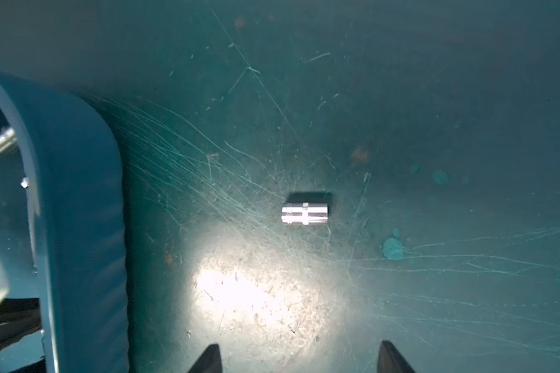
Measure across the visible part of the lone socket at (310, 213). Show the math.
True size ≈ 2.6 cm
Edge pixels: (281, 213), (327, 213)
Size in pixels = 327 − 281 = 46 px
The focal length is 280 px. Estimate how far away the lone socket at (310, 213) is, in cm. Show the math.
Depth = focal length × true size ÷ size in pixels = 280 × 2.6 ÷ 46 = 15.8 cm
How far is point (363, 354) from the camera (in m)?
0.178
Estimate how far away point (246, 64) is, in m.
0.157
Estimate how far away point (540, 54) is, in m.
0.140
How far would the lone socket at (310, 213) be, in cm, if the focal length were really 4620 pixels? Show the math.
Depth = focal length × true size ÷ size in pixels = 4620 × 2.6 ÷ 46 = 261.1 cm
